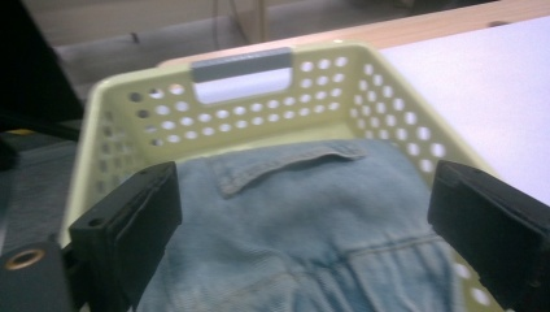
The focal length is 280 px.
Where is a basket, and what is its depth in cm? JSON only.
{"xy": [300, 94], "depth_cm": 24.7}
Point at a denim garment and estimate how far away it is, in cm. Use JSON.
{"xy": [304, 237], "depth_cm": 16.1}
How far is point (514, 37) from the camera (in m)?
0.39
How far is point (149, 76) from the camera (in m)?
0.20
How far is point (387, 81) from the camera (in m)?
0.21
